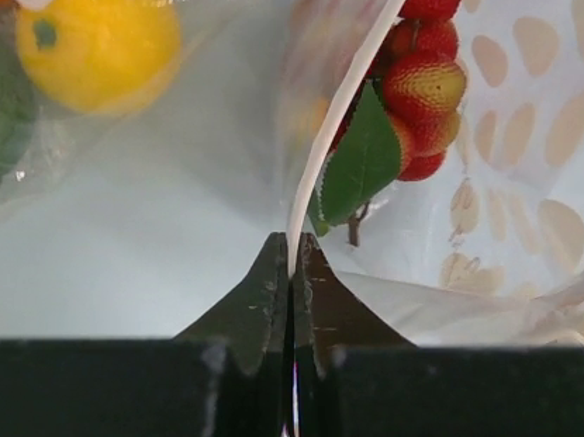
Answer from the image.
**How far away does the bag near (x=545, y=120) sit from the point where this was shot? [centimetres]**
About 39.8 cm.

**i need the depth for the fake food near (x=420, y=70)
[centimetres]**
About 24.2 cm.

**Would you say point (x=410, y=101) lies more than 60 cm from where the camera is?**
No.

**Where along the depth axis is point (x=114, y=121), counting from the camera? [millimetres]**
About 320 mm.

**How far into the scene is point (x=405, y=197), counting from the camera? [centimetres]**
About 37.6 cm.

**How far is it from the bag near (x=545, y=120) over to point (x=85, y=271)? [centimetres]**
About 33.1 cm.

